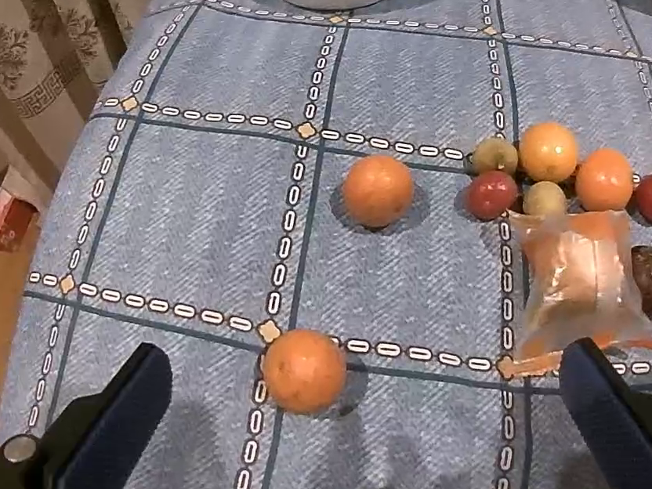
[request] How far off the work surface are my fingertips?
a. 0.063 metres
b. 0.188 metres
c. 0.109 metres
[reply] c
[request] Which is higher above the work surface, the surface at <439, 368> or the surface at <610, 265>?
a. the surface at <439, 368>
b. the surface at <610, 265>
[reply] b
